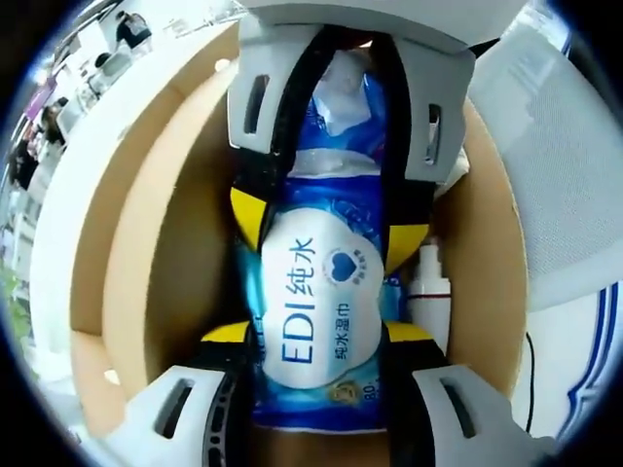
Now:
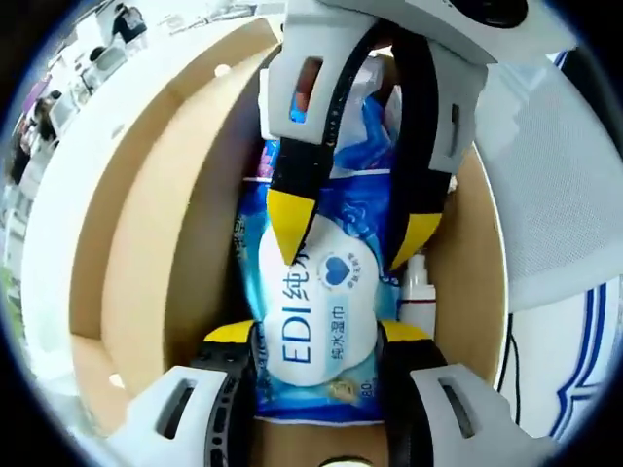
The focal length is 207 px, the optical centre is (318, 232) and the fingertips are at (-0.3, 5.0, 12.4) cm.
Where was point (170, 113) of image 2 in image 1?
[173, 109]
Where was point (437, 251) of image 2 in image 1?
[452, 241]
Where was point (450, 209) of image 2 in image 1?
[463, 194]
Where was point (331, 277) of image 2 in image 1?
[337, 273]
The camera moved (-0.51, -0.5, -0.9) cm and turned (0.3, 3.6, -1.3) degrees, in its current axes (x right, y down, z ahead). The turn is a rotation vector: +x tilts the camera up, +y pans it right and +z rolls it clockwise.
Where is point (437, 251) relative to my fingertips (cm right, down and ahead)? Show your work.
Same point in image 1: (452, 241)
Lens distortion: too large to triangulate
Depth ≈ 14.0 cm
Right of the camera ≈ 9.2 cm
Down from the camera ≈ 1.5 cm
From the fingertips = (right, down, depth) - fingertips = (9.2, 1.5, 14.0) - (-0.3, 5.0, 12.4) = (9.5, -3.5, 1.6) cm
Between the fingers? no
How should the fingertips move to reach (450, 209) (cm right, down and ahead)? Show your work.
Same point in image 1: (463, 194)
Lens distortion: too large to triangulate
Depth ≈ 13.0 cm
Right of the camera ≈ 9.8 cm
Down from the camera ≈ -1.7 cm
From the fingertips = (right, down, depth) - fingertips = (9.8, -1.7, 13.0) - (-0.3, 5.0, 12.4) = (10.1, -6.7, 0.6) cm
Between the fingers? no
